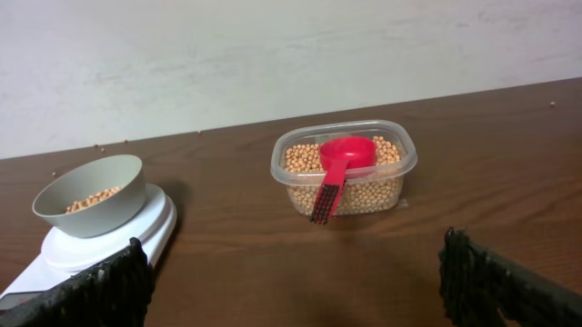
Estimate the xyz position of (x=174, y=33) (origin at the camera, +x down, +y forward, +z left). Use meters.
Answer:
(-0.239, 0.543, 0.211)

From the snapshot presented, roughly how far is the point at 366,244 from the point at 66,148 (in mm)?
717

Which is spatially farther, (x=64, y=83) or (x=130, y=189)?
(x=64, y=83)

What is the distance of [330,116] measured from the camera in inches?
23.45

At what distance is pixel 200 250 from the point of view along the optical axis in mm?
341

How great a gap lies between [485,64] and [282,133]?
1.335 ft

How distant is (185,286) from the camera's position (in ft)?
0.988

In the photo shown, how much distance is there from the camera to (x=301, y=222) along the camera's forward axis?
1.154 feet

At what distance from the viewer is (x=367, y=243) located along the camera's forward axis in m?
0.308

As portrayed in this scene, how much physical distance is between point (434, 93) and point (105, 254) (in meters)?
0.608

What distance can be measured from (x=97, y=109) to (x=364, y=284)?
63.8 centimetres

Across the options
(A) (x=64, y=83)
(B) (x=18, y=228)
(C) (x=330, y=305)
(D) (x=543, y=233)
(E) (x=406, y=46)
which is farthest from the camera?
(A) (x=64, y=83)

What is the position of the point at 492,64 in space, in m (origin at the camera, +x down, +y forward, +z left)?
(-0.184, 0.555, -0.388)

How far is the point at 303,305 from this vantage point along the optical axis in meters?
0.262

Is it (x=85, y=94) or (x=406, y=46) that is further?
(x=85, y=94)

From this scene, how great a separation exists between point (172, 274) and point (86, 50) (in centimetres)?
49.3

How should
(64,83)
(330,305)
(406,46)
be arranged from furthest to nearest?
(64,83), (406,46), (330,305)

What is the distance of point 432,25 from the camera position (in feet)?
1.715

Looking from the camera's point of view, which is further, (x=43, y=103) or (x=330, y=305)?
(x=43, y=103)

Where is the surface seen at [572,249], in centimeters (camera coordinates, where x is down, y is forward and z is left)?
(7.9, 26.3, -25.5)

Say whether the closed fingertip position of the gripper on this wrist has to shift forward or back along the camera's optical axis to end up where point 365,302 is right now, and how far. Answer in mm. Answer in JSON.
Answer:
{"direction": "forward", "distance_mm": 159}

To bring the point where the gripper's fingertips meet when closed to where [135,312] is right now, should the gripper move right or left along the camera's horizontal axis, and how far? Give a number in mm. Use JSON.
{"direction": "left", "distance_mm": 46}

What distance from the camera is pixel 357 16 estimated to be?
519mm

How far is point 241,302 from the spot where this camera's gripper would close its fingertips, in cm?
21.0

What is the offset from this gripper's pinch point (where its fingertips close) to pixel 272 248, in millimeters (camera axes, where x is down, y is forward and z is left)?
(61, 230, 17)

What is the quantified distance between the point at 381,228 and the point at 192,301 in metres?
0.209

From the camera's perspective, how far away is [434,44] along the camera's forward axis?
0.540 metres
